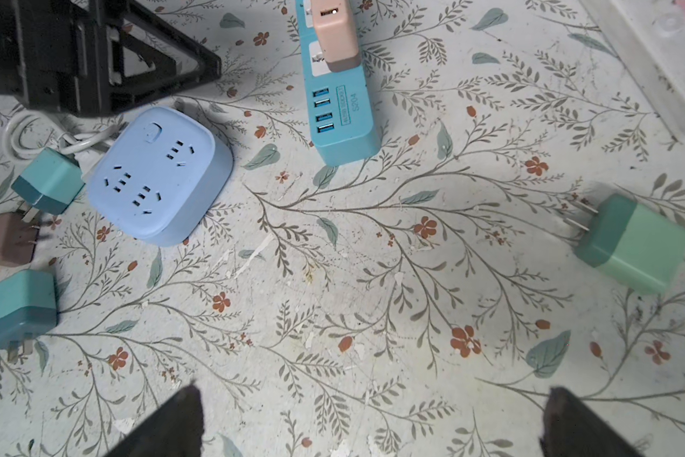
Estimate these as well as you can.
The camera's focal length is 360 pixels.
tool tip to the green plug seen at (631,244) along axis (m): 0.113
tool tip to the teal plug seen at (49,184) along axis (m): 0.231
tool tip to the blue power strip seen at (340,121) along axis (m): 0.207
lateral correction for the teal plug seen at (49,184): left
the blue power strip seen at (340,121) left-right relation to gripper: left
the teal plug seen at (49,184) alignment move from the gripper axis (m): left 0.280; down 0.045
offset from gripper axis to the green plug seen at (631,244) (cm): right 15.2; down 2.9
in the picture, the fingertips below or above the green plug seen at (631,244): below
